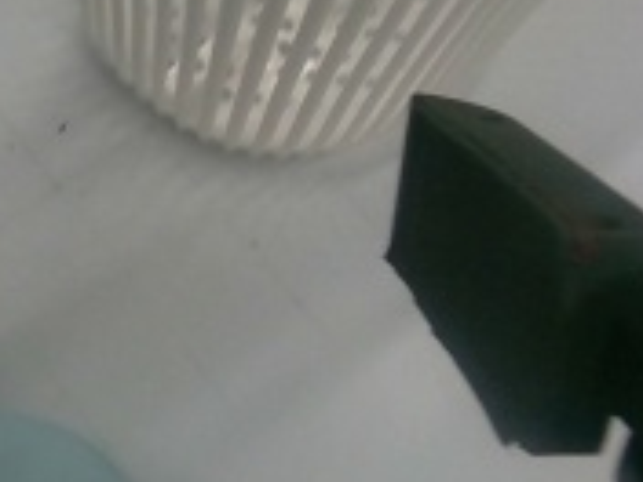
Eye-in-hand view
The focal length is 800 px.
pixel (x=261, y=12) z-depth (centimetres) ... 15
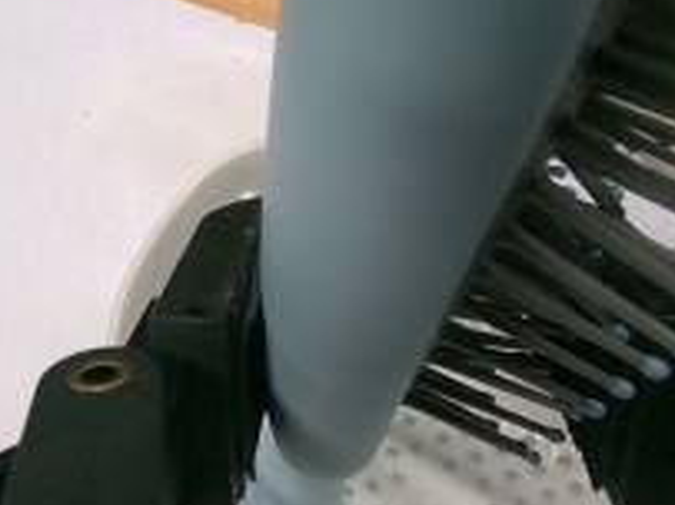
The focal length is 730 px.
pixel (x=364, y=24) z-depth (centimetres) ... 5
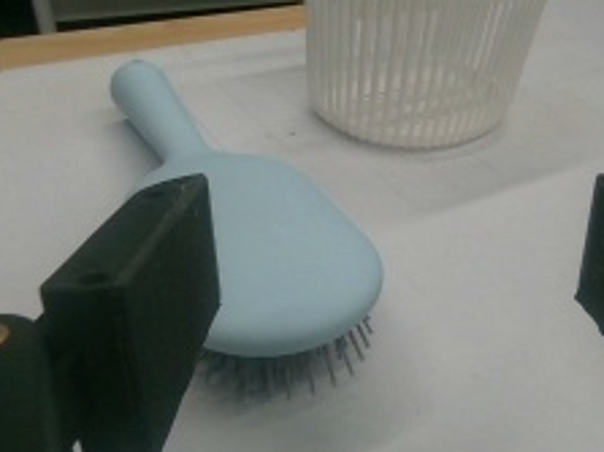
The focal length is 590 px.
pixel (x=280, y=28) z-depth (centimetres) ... 48
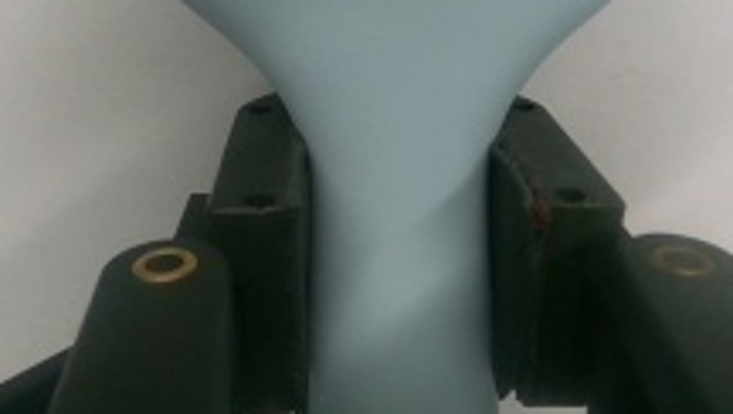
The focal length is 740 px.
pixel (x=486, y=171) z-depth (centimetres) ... 9
